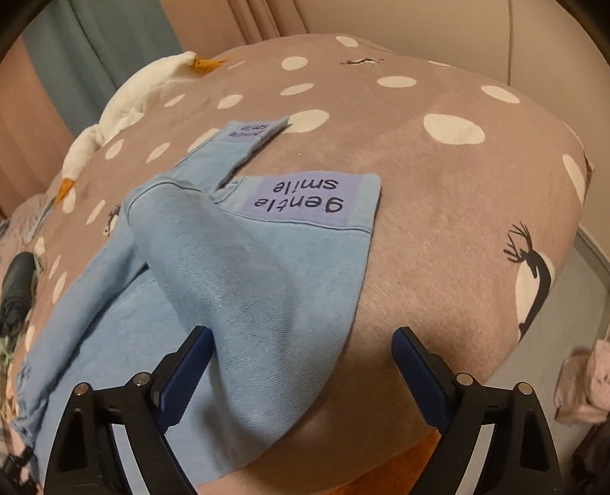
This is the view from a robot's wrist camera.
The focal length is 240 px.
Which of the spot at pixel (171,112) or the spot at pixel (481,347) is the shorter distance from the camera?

The spot at pixel (481,347).

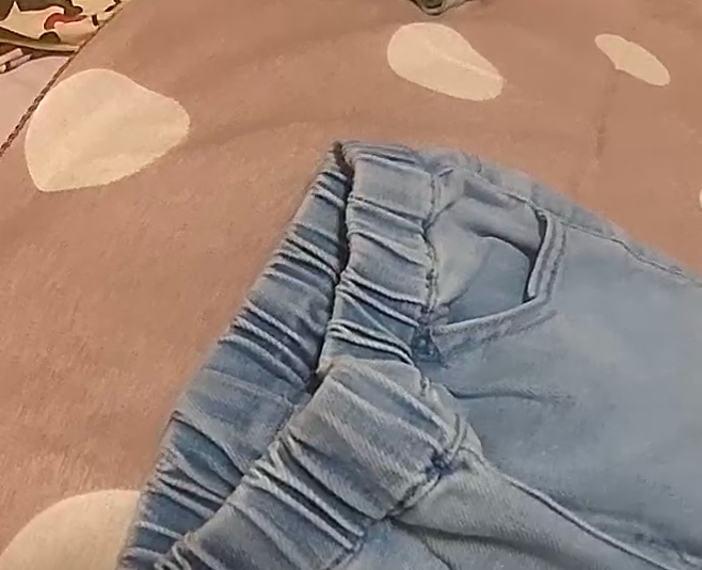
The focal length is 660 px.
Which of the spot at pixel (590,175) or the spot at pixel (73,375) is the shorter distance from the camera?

The spot at pixel (73,375).

